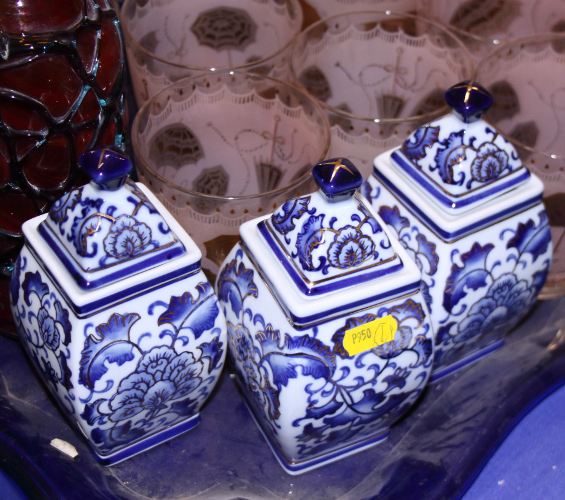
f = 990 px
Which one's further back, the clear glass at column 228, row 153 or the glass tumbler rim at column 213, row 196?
The clear glass.
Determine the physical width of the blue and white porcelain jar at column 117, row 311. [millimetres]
72 millimetres.
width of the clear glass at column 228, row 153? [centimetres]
8.6 centimetres.
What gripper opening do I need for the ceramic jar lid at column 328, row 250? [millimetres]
59 millimetres.
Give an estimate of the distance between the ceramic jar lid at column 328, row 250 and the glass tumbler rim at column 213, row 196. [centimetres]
6.6 centimetres.
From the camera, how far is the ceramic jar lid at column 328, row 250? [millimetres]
353 millimetres.
